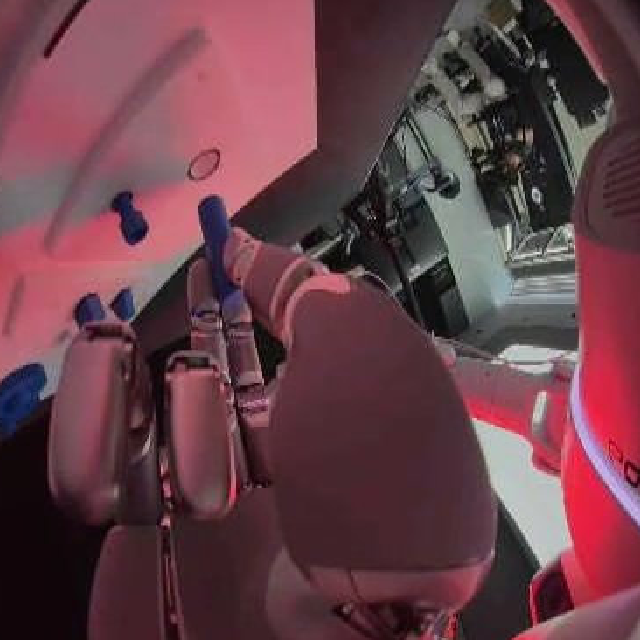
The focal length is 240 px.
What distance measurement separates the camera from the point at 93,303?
117 millimetres

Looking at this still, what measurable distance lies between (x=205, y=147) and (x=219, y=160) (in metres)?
0.02

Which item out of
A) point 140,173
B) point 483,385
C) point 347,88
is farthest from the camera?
point 483,385

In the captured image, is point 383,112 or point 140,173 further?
point 383,112

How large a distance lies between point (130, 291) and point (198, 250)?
0.09 metres

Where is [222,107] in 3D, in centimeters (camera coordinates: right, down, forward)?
(-4.6, -8.8, 9.6)

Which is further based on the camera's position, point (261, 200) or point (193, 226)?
point (261, 200)

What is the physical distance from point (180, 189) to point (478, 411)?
0.48 m

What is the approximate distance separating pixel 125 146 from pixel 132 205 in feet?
0.10

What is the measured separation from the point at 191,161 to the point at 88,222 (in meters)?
0.06

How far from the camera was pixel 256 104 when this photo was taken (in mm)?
113

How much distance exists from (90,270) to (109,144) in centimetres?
8.3

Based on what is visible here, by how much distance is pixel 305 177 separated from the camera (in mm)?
270

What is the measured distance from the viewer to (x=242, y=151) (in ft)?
0.46

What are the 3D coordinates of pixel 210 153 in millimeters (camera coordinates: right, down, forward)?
(-61, -80, 117)

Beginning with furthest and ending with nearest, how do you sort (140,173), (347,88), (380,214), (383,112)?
1. (380,214)
2. (383,112)
3. (347,88)
4. (140,173)

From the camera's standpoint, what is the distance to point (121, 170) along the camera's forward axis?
7.4 centimetres

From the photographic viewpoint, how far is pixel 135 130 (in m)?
0.07

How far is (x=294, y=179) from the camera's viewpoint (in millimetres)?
253

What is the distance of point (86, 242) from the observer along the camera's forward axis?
0.09 meters

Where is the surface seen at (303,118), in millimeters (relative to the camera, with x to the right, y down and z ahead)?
(-9, -125, 159)

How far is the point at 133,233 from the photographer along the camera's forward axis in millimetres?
88

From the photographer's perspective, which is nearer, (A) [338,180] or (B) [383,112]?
(B) [383,112]
